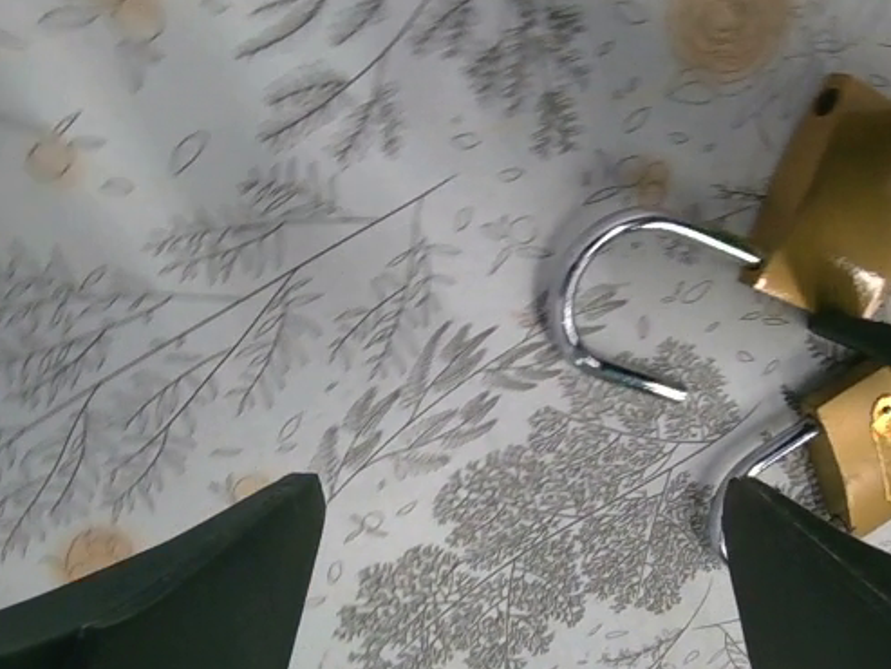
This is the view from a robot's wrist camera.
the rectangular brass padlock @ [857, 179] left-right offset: Right by 100 mm
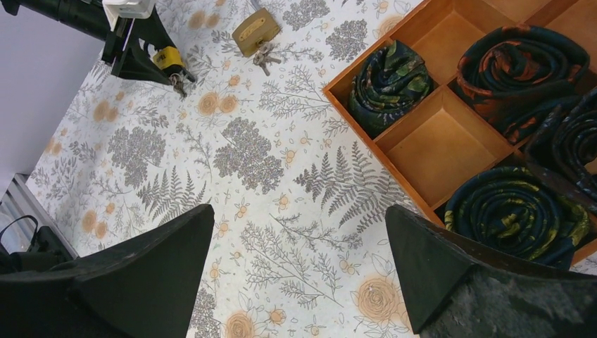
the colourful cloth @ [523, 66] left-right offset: Right by 175 mm
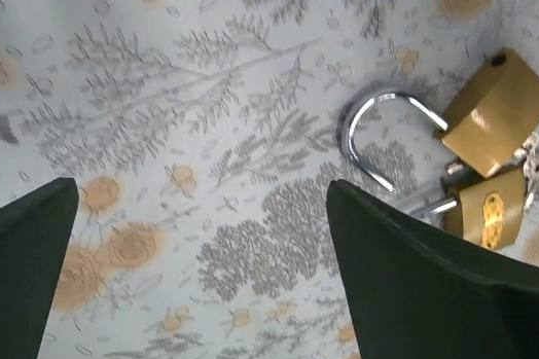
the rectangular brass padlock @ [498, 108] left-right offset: Right by 173 mm
